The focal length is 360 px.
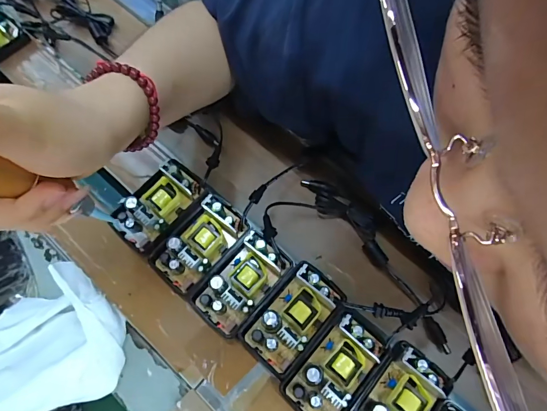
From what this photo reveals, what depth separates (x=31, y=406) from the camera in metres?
0.283

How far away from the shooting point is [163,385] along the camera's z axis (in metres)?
0.320

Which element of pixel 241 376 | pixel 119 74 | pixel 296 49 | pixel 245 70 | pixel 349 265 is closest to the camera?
pixel 119 74

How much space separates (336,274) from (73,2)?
0.465 metres

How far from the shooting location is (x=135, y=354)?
33.0 centimetres

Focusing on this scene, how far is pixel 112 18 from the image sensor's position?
46.0 cm

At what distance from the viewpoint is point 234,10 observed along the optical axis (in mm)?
306

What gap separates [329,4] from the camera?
0.725 feet

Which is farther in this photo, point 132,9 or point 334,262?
point 132,9

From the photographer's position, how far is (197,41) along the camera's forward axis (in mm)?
295

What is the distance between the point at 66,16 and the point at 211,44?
0.270m

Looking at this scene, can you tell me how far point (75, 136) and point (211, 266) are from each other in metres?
0.157

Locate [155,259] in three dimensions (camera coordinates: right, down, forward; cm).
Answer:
(-10.0, 4.5, 30.3)

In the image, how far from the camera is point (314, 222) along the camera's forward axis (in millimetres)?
376

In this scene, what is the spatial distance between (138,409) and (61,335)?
3.73 inches

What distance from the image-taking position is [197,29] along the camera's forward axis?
30.4cm

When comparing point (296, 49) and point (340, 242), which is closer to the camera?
point (296, 49)

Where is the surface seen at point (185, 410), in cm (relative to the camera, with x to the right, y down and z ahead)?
(-7.6, 17.8, 31.0)

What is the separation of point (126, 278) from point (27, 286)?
122 mm

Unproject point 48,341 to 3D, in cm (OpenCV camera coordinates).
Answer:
(-19.7, 12.0, 31.4)

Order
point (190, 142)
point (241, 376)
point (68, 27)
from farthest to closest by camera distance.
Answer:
point (68, 27), point (190, 142), point (241, 376)

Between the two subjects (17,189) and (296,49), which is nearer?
(17,189)

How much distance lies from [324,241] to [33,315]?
0.276 meters
